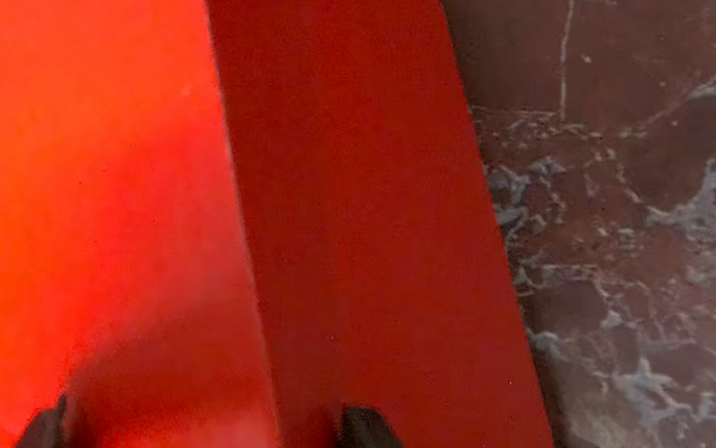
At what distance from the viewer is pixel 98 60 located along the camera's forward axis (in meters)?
0.09

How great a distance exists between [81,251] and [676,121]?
0.16 metres

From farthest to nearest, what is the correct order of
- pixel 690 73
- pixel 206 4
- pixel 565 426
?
pixel 565 426 > pixel 690 73 > pixel 206 4

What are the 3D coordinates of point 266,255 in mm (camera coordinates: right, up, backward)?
(-14, -4, -92)

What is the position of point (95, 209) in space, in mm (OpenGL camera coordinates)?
(-44, 2, -99)

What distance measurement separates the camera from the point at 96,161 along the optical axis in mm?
97

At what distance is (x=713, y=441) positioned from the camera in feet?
0.67

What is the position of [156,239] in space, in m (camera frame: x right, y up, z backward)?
(-0.032, -0.003, -0.095)

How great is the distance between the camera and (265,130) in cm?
9.5

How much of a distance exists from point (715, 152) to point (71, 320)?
0.559 feet

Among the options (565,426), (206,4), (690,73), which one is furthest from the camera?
(565,426)

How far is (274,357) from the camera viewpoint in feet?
0.30

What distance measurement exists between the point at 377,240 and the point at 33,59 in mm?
71

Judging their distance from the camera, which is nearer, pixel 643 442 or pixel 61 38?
pixel 61 38

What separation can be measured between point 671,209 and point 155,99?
15.6 centimetres

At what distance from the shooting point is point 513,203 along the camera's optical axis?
209 mm

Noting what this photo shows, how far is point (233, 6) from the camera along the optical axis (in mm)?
90

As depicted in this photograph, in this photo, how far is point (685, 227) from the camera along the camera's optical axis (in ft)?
0.65

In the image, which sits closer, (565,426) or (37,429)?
(37,429)

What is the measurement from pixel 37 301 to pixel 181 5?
5.8 centimetres

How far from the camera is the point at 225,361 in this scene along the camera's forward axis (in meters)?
0.09

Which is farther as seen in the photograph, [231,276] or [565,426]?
[565,426]

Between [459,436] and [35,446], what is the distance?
0.09 metres
